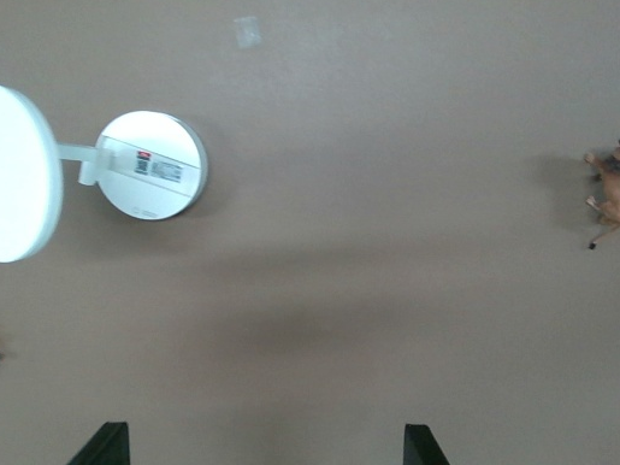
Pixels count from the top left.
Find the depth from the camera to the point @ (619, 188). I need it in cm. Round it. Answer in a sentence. Along the camera's viewing axis, the point @ (619, 188) is 52 cm out.
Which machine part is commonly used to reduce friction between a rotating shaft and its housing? A bearing
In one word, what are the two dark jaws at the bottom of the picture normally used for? Grasping
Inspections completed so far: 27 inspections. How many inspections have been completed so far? 27 inspections
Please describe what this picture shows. A white object with two round parts joined by an arm lies on a plain greyish-beige surface, with a brown figure partly visible at the right edge and two dark gripper tips at the bottom.
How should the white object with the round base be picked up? It should be grasped gently by the rim of its round base or by its connecting arm, so that the disc-shaped part is not strained.
